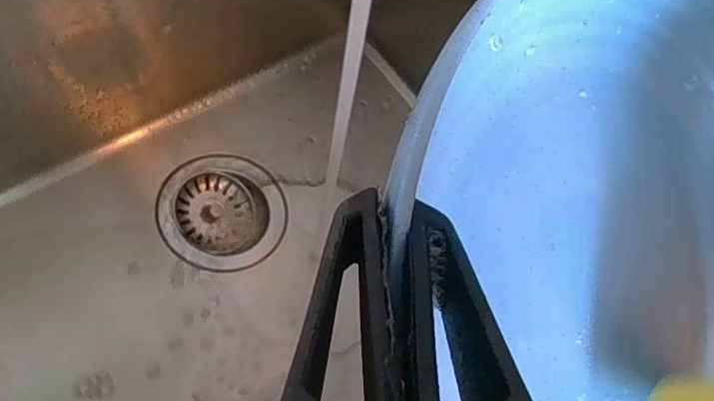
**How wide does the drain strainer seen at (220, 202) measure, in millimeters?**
120 millimeters

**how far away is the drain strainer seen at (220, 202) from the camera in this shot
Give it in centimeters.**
61.1 centimeters

